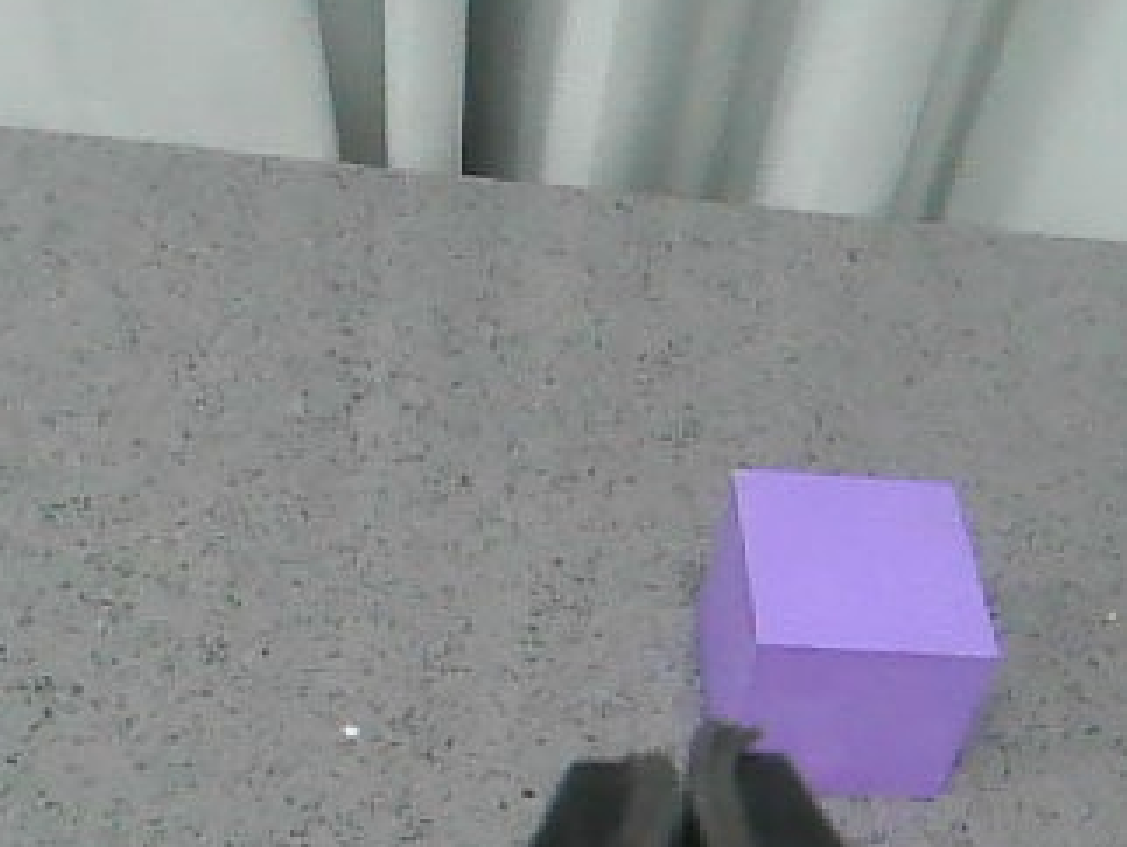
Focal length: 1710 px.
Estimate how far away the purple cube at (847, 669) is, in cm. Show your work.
Real size ~ 8.3 cm
Edges: (839, 793), (860, 476)
Size in pixels = sqrt((860 - 839)**2 + (793 - 476)**2) = 318 px
Depth = focal length * real size / size in pixels = 1710 * 8.3 / 318 = 44.6 cm
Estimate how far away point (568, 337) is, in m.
0.571
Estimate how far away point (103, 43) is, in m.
0.595
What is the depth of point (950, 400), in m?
0.578
